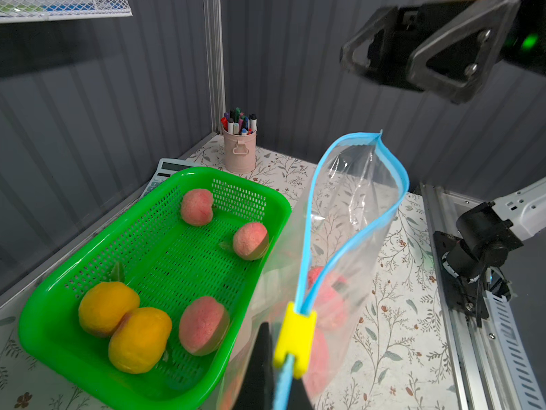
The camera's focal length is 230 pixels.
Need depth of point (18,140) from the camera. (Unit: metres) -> Maybe 0.356 metres.
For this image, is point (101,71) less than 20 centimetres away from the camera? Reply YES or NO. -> NO
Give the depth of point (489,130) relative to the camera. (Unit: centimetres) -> Approximately 60.0 centimetres.
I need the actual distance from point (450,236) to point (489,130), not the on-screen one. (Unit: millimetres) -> It comes to 290 millimetres.
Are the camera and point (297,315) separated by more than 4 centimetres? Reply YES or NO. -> YES
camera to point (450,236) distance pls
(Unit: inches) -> Roughly 22.3 inches.
